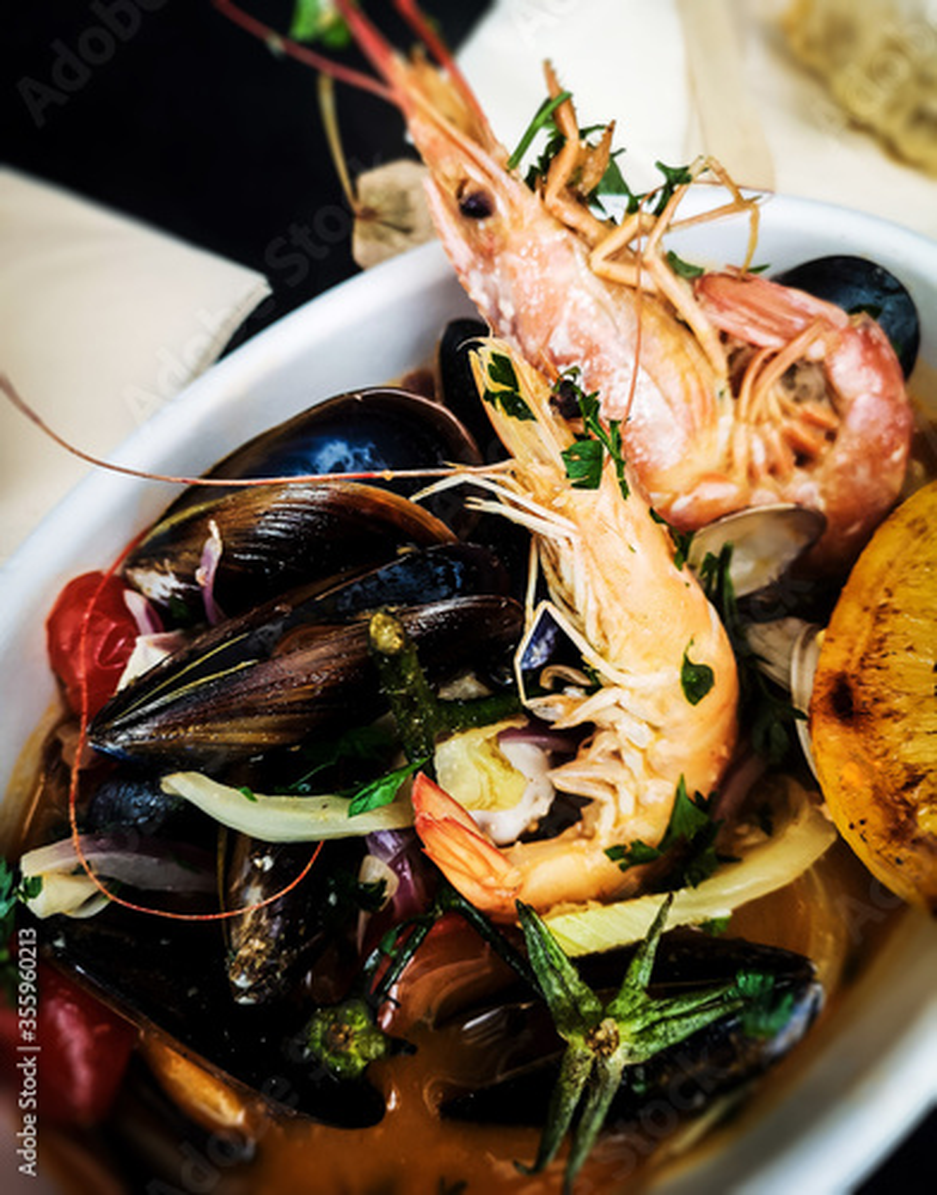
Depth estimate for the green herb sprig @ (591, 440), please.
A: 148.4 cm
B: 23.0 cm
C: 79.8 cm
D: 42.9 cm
B
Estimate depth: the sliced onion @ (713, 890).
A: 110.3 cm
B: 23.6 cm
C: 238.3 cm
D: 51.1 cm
B
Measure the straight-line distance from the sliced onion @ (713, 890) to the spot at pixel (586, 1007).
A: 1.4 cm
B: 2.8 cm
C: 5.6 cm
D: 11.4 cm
B
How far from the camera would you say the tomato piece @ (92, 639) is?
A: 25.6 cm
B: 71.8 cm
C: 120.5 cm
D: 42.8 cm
A
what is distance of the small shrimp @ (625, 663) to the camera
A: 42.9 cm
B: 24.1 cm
B
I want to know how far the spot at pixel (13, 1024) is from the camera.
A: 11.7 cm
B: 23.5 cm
B
